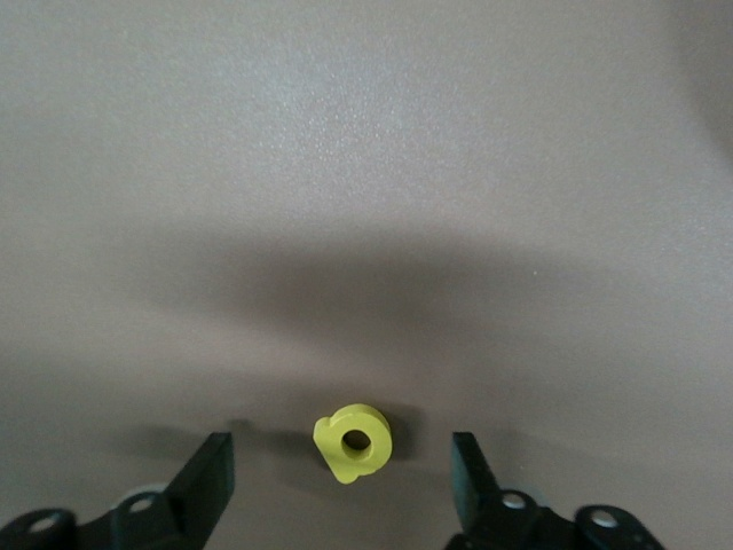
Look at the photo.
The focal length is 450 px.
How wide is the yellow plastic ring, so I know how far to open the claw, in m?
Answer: 0.026m
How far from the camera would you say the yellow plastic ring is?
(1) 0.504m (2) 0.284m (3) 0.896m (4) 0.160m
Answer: 4
